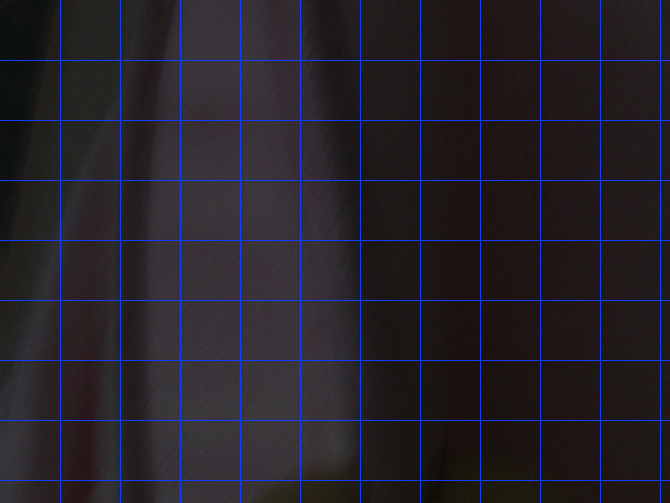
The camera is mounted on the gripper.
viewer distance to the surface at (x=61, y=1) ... 779 mm
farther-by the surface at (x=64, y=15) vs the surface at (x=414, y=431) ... 699 mm
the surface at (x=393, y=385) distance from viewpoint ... 82 mm
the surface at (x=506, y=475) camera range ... 86 mm
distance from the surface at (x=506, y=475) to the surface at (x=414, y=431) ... 11 mm
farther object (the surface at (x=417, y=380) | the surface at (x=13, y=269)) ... the surface at (x=13, y=269)
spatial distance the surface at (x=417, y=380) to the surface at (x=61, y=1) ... 765 mm
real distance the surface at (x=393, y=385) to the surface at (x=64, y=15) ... 763 mm
